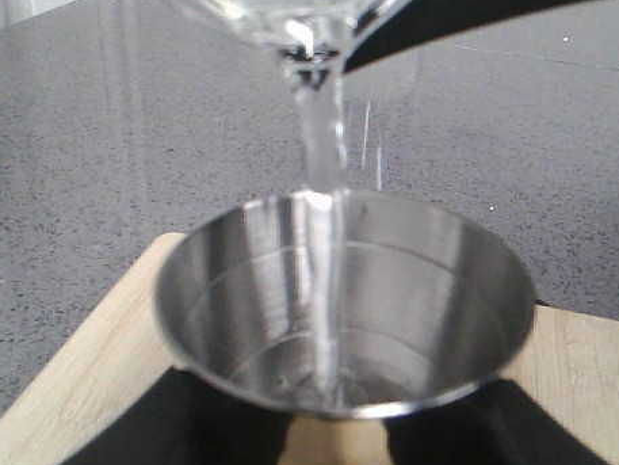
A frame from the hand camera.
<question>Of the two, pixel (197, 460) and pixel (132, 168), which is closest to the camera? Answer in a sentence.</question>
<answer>For pixel (197, 460) versus pixel (132, 168), closer to the camera is pixel (197, 460).</answer>
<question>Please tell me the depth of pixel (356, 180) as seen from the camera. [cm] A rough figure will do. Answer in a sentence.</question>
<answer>Along the camera's viewing axis, pixel (356, 180) is 44 cm out.</answer>
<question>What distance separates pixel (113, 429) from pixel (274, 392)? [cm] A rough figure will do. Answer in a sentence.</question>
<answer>Pixel (113, 429) and pixel (274, 392) are 3 cm apart.</answer>
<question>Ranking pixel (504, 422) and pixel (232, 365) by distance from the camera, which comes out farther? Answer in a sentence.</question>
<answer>Between pixel (504, 422) and pixel (232, 365), the one lying at greater depth is pixel (232, 365).</answer>
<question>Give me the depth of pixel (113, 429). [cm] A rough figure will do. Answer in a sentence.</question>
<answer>Along the camera's viewing axis, pixel (113, 429) is 8 cm out.</answer>
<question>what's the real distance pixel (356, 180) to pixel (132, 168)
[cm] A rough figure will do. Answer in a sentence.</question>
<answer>The straight-line distance between pixel (356, 180) and pixel (132, 168) is 15 cm.</answer>
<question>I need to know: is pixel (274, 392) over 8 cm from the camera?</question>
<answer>yes</answer>
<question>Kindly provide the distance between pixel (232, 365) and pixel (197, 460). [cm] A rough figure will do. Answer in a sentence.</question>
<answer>distance from pixel (232, 365) to pixel (197, 460) is roughly 2 cm</answer>
